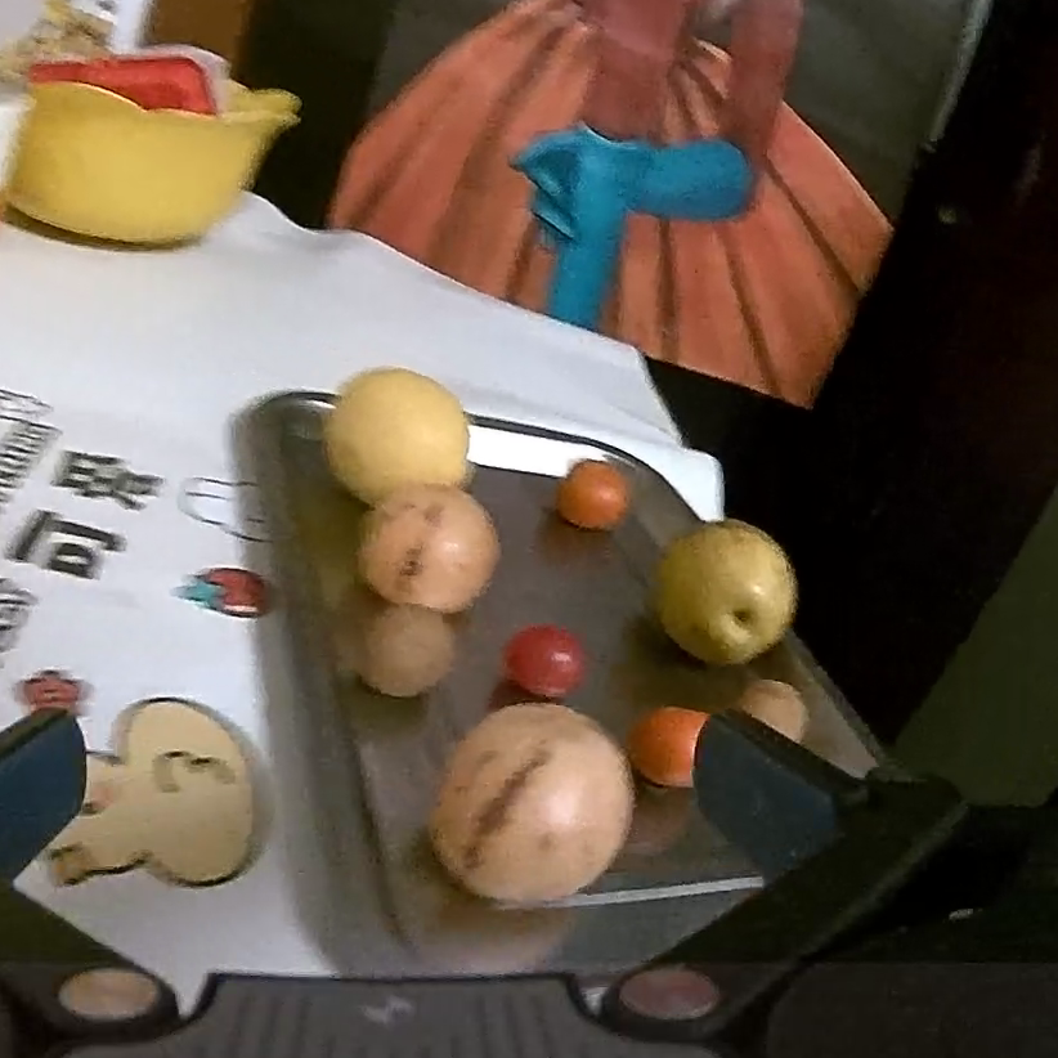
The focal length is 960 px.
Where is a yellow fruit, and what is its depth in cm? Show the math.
Pixel: (398, 426)
Endpoints: (324, 448), (466, 417)
Span in the image = √((466 - 324)² + (448 - 417)²) = 145 px
Physical span ≈ 5.5 cm
Depth = focal length × physical span / span in the image = 960 × 5.5 / 145 = 36.4 cm
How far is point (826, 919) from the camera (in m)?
0.067
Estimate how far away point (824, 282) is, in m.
0.984
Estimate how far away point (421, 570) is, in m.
0.310
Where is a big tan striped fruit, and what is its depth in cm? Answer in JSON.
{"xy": [534, 793], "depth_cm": 21.0}
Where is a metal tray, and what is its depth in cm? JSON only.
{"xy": [591, 583], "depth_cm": 37.5}
